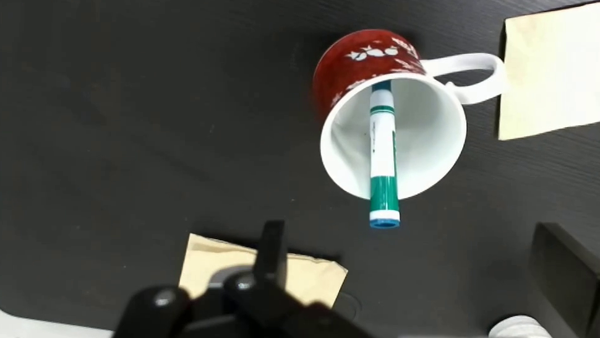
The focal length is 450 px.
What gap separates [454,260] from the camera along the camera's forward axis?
0.487 meters

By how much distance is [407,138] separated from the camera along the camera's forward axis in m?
0.356

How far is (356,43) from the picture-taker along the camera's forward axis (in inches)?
13.21

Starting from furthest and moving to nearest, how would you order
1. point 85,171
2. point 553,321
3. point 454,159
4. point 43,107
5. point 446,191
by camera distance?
point 553,321 → point 446,191 → point 85,171 → point 43,107 → point 454,159

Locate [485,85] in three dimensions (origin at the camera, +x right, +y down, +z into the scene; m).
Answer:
(0.117, -0.052, 0.283)

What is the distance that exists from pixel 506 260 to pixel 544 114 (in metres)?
0.180

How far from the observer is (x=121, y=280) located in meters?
0.473

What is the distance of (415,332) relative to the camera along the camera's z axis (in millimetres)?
550

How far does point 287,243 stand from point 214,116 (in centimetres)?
15.5

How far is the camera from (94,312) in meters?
0.496

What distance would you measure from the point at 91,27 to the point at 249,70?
115 mm

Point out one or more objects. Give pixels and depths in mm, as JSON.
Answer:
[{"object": "slim green-and-white plastic marker", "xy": [383, 155], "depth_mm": 305}]

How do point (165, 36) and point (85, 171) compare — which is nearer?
point (165, 36)

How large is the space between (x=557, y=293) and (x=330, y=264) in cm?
34.7

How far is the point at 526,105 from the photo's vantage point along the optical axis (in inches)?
15.25

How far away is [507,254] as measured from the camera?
0.487 m

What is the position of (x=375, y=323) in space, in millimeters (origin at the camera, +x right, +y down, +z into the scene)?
(91, 186, 536)
